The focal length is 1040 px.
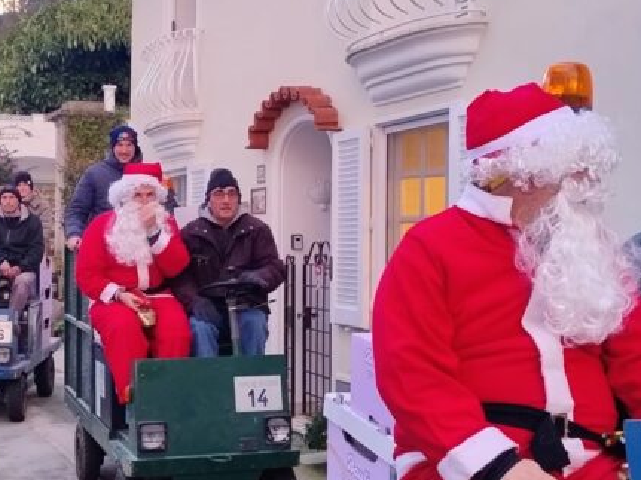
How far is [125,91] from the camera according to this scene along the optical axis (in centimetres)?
2699

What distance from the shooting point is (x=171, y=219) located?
6.30 m

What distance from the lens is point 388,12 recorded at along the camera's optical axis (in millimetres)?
6921

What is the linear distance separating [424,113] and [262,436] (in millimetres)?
2576

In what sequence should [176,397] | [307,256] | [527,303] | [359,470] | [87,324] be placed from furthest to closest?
[307,256] > [87,324] > [176,397] > [359,470] > [527,303]

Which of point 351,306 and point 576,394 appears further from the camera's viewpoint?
point 351,306

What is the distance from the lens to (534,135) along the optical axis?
8.79 feet

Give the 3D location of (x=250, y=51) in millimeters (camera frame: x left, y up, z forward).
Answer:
(656, 1773, 9742)

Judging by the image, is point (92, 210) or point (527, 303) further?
point (92, 210)

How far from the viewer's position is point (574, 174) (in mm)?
2687

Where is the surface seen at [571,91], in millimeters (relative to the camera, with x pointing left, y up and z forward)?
(-702, 418, 3004)

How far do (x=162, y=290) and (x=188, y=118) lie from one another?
4.88 m

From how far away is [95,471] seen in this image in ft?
22.6

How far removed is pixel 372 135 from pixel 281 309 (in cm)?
230

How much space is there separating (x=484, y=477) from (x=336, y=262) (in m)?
5.69

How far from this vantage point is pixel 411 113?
7142mm

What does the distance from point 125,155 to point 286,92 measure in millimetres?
1682

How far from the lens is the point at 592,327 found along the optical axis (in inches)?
103

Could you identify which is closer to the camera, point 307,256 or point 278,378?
point 278,378

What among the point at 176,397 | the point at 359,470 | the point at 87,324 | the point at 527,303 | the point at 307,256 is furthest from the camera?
the point at 307,256

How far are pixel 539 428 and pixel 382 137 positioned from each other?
206 inches

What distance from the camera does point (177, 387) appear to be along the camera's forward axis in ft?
17.9

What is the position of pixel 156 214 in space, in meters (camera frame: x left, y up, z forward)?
(0.96, 0.15, 6.09)
